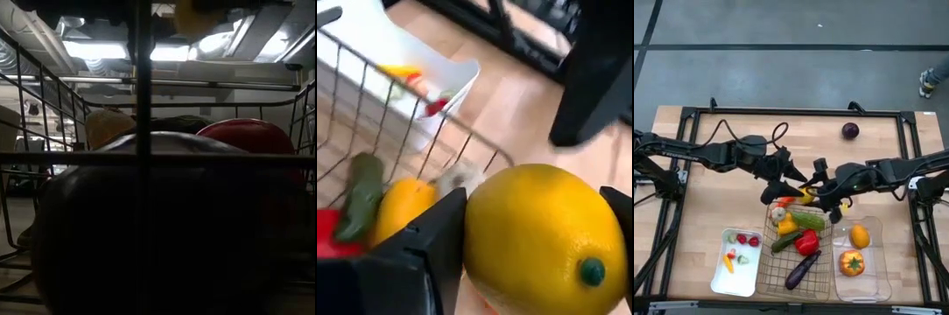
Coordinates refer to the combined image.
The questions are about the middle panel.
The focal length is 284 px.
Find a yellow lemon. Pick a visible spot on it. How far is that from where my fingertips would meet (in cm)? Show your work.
Where the fingertips would meet: pixel (533, 205), depth ≈ 10.9 cm
Yellow lemon: pixel (543, 238), depth ≈ 7.3 cm
Ahead = object depth − fingertip depth = 7.3 − 10.9 = -3.6 cm
Right of the fingertips ≈ -0.1 cm
Down from the fingertips ≈ 0.2 cm
Total distance = √(ahead² + right² + down²) = √((-3.6)² + (-0.1)² + 0.2²) = 3.6 cm
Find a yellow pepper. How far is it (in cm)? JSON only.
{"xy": [403, 208], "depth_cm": 25.2}
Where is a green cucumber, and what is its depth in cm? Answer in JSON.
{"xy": [359, 194], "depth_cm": 24.4}
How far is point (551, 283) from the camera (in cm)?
7.0
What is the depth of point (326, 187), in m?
0.310
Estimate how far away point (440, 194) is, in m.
0.257
